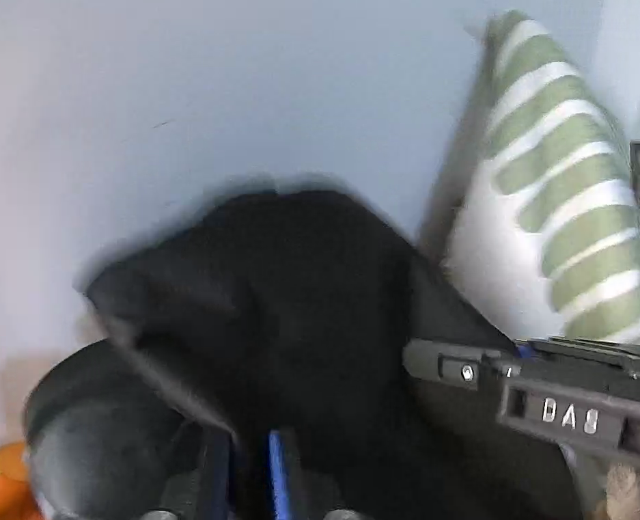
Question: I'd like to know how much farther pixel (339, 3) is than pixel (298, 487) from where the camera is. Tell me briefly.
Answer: Looks like 18.2 centimeters.

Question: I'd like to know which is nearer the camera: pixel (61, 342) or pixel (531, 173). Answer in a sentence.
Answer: The closer one is pixel (61, 342).

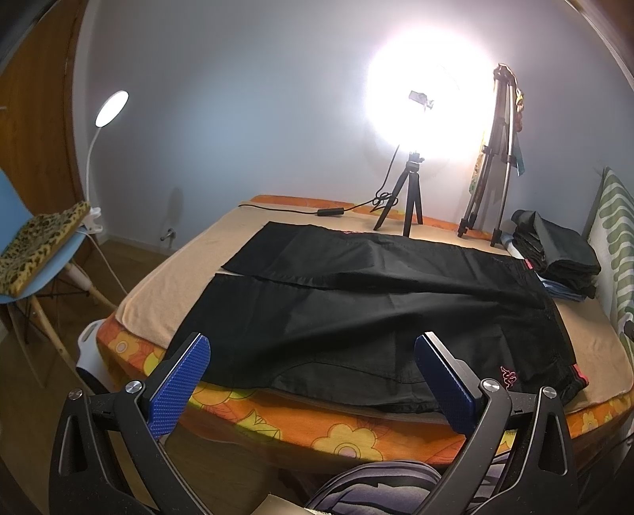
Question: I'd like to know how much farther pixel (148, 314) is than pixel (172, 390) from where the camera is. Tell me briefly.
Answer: Looks like 25.0 centimeters.

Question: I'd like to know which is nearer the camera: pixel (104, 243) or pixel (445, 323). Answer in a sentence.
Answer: The closer one is pixel (445, 323).

